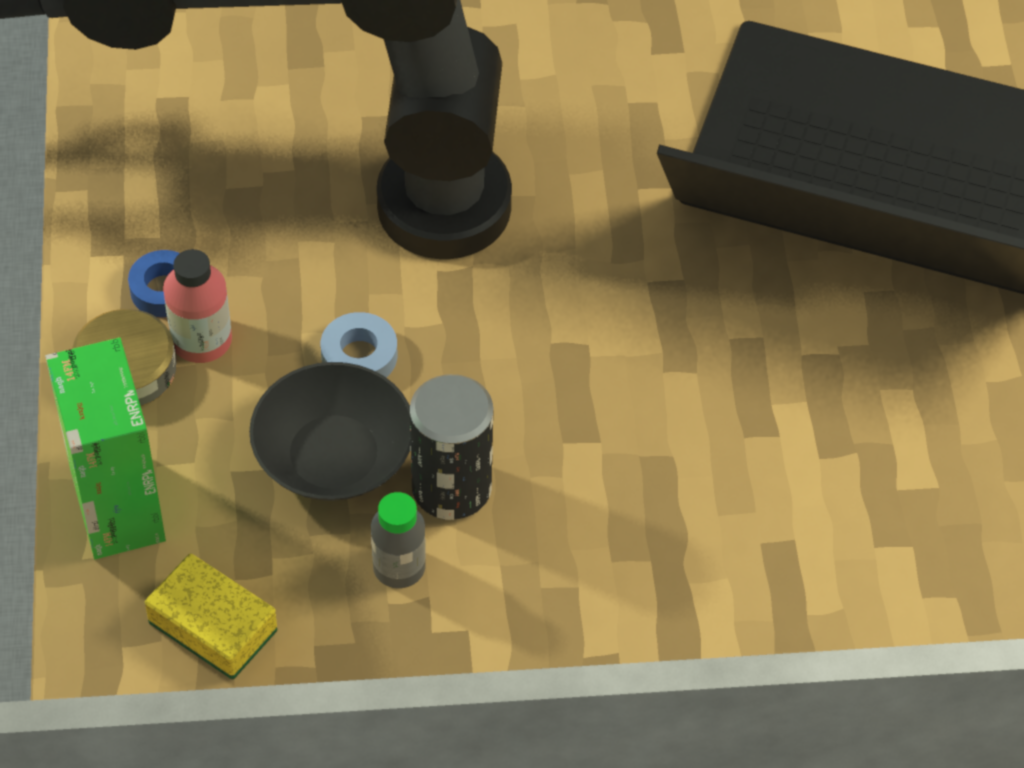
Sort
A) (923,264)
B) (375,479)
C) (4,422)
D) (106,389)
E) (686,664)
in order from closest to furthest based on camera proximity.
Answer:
(686,664)
(106,389)
(375,479)
(923,264)
(4,422)

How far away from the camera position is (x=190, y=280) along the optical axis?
216.9 centimetres

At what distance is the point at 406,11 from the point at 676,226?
0.39 m

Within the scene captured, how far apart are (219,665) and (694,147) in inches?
26.21

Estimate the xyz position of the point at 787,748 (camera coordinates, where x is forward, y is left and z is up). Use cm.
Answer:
(161.1, -16.8, -22.3)

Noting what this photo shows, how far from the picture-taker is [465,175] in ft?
7.31

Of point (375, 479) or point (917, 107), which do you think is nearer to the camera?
point (375, 479)

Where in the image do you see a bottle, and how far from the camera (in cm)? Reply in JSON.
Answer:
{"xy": [398, 541], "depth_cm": 207.0}

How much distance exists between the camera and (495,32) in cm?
247.0

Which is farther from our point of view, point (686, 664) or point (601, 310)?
point (601, 310)

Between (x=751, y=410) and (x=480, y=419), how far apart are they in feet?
0.91

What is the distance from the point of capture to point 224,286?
2.20 metres

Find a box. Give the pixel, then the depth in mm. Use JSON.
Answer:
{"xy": [107, 447], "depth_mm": 2013}

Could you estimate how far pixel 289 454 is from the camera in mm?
2190

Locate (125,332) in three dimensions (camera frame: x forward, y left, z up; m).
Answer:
(2.220, 0.326, 0.043)

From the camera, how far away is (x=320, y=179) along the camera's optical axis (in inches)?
93.09

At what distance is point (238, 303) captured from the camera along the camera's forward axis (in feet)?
7.49

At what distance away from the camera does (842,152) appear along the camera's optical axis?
2378 mm

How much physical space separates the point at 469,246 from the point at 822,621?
46.3 centimetres
